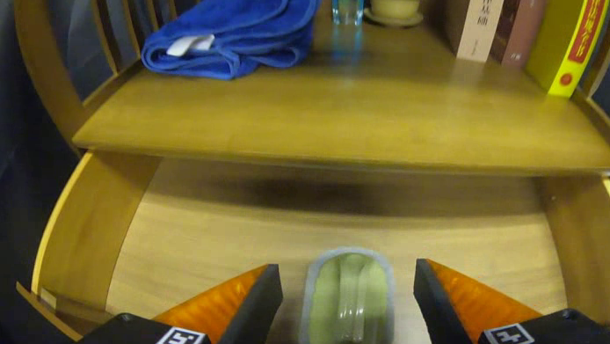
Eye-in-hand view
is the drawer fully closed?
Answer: no, it's pulled open.
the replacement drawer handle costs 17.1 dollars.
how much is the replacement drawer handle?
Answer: 17.1 dollars
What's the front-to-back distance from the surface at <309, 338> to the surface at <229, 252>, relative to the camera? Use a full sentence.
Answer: Subtracting the depth of the surface at <309, 338> from that of the surface at <229, 252> gives 68mm.
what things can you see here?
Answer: there's a folded blue towel, some books, a clear glass, a small pot on a saucer, an open wooden drawer with a green and grey item in it, and two gripper fingers.
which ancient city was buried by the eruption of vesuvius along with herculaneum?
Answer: pompeii
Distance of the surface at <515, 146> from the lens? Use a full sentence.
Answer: Relative to the camera, the surface at <515, 146> sits at a depth of 180mm.
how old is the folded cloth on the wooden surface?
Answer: can't tell its age just from the photo.
